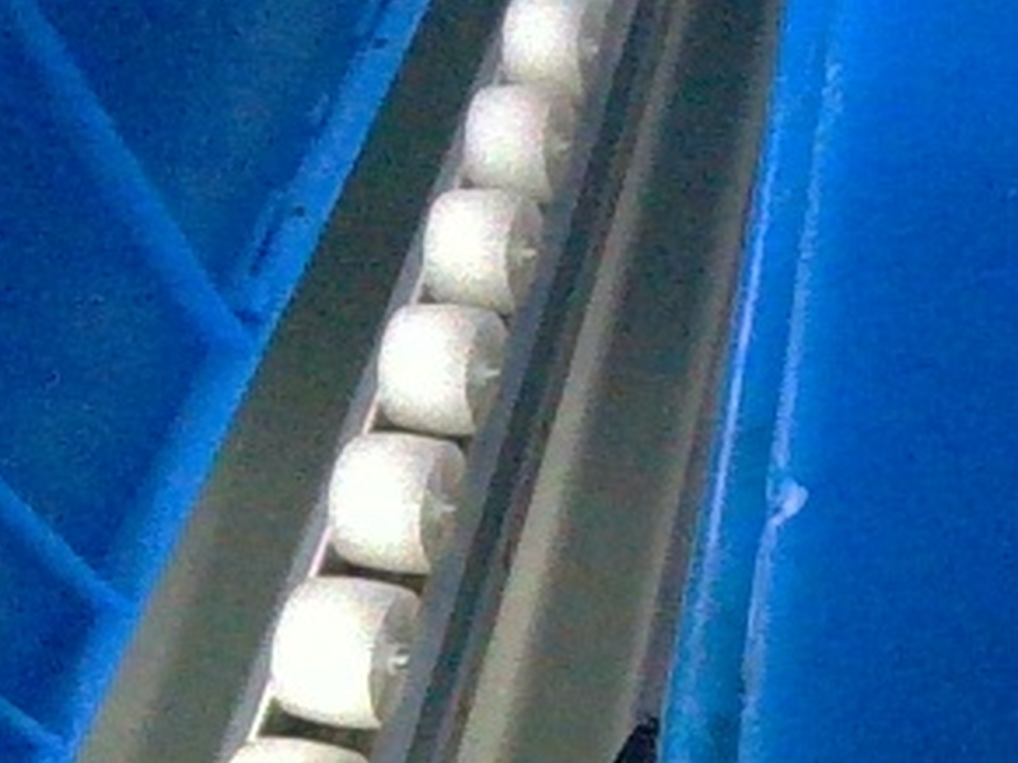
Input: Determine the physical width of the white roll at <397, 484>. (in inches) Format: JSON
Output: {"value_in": 1.1}
